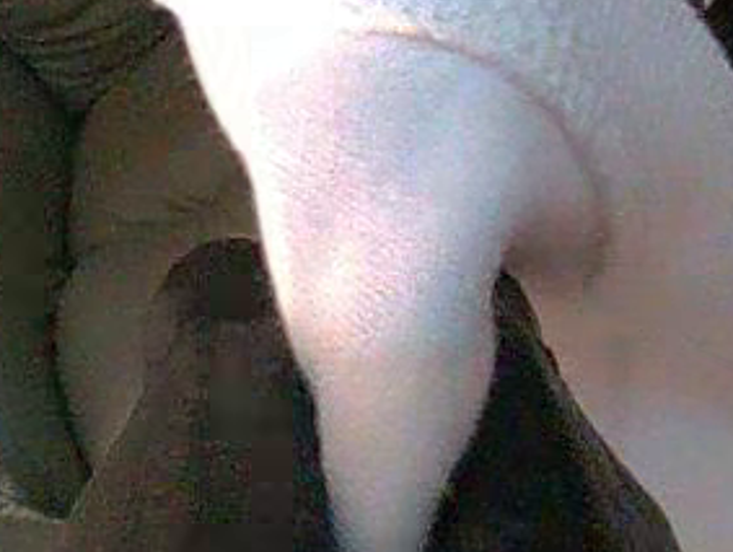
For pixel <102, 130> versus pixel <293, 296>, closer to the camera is pixel <293, 296>.
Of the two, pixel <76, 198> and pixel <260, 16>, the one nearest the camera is pixel <260, 16>.
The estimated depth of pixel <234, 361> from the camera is sixty-four millimetres.
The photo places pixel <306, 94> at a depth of sixty-three millimetres.
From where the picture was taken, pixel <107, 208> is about eight hundred millimetres away.
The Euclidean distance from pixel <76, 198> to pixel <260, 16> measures eight hundred twenty millimetres.
